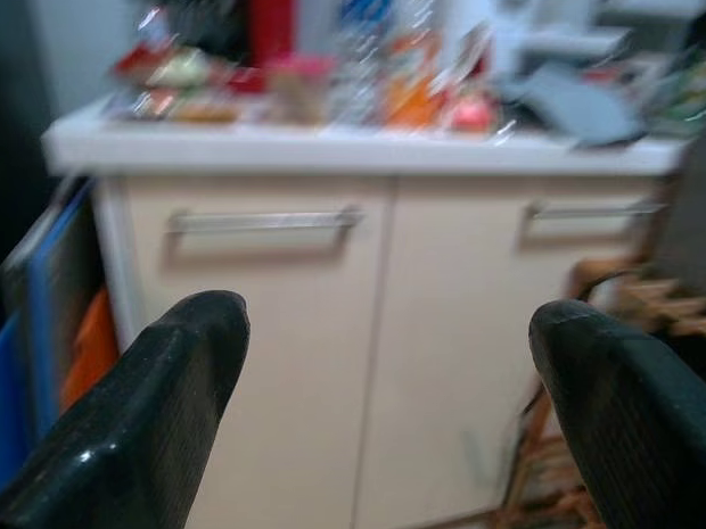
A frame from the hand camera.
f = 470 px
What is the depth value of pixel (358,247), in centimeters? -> 58.6 cm
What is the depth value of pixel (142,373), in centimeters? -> 6.5 cm
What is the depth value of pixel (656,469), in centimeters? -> 6.3 cm
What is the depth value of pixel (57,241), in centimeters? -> 42.4 cm
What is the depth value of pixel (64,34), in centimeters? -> 88.2 cm
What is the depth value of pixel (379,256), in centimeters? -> 60.1 cm
